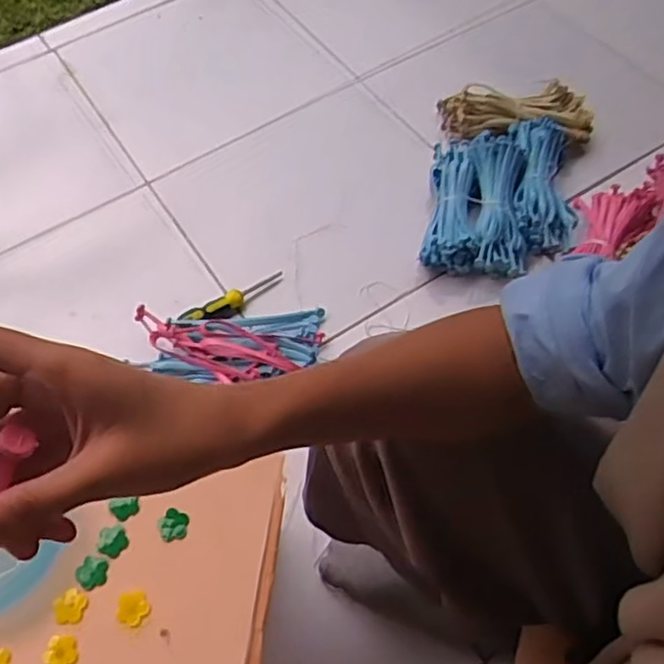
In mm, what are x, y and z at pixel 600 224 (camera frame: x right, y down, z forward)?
(349, -139, 876)

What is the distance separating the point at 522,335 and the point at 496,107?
2.292ft

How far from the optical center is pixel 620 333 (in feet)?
1.04

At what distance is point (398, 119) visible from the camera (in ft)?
3.63

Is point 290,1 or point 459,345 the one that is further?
point 290,1

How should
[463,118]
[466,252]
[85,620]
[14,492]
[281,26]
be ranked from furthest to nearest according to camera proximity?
1. [281,26]
2. [463,118]
3. [466,252]
4. [85,620]
5. [14,492]

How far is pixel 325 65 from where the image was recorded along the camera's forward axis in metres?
1.35

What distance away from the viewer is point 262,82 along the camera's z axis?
1.31 m

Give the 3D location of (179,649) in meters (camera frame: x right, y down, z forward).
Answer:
(-0.107, 0.221, 0.471)

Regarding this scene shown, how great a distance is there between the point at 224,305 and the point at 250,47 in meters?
0.63

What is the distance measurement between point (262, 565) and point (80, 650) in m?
0.14

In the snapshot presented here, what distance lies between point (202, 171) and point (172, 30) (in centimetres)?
29.7

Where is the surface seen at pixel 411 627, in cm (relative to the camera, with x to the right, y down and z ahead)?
(8.1, 30.0, 68.7)

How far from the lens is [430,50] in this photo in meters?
1.09

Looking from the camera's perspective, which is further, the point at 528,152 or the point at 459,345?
the point at 528,152

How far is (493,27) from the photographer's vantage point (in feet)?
3.75

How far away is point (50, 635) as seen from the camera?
18.81 inches

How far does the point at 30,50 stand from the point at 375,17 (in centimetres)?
70.0

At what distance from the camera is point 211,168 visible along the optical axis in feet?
3.53

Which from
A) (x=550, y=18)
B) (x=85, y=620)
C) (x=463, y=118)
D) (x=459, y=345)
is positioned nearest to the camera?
(x=459, y=345)

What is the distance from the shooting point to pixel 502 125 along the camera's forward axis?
973 millimetres

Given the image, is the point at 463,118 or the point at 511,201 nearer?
the point at 511,201

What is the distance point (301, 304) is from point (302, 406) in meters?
0.57
